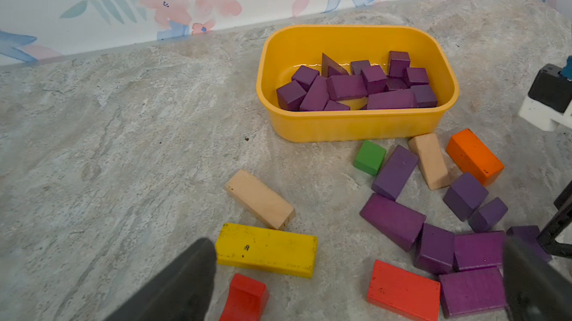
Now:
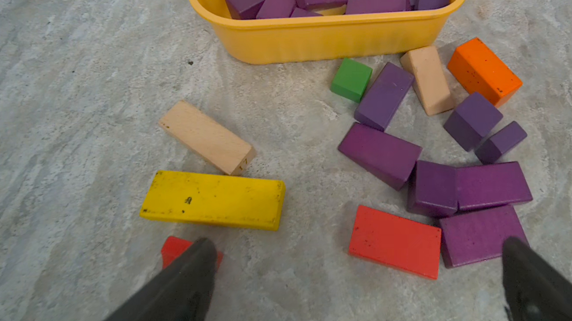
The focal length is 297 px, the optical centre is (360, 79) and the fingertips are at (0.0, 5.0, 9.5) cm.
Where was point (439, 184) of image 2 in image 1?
[440, 243]
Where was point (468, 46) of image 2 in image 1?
[461, 135]
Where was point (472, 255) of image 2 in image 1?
[465, 307]
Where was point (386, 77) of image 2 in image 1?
[397, 157]
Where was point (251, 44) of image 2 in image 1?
[295, 128]
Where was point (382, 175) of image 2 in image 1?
[394, 237]
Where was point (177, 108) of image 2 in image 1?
[239, 175]
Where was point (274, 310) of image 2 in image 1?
out of view
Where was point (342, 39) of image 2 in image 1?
[363, 126]
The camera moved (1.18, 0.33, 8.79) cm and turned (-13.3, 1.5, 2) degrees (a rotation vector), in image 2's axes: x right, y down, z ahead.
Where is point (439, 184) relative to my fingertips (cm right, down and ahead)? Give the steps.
Match in image 1: (440, 243)
Lens distortion: small, but non-square pixels can throw off triangulation
Depth by eye: about 21.0 cm
Right of the camera: about 5.6 cm
Down from the camera: about 6.9 cm
Offset = (right, down, depth) - fingertips = (5.6, 6.9, 21.0) - (0.0, 5.0, 9.5) = (5.6, 1.9, 11.5) cm
Is that point where the fingertips would close? no
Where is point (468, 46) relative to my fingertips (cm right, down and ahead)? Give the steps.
Match in image 1: (461, 135)
Lens distortion: small
Corrected for the turn = (461, 135) rotated by (13.3, -1.5, -2) degrees = (452, 62)
Shift in x = 452 - 468 = -16 px
Pixels from centre = 452 - 360 = 92 px
Depth = (focal length * move right - pixels from centre * move ahead) / shift = (297 * 1.18 - 92 * 8.79) / (-16) = (350.46 - 808.68) / (-16) = -458.22 / (-16) = 28.6 cm
Right of the camera: about 10.5 cm
Down from the camera: about -3.0 cm
Offset = (right, down, depth) - fingertips = (10.5, -3.0, 28.6) - (0.0, 5.0, 9.5) = (10.5, -8.0, 19.1) cm
Is that point where the fingertips would close? no
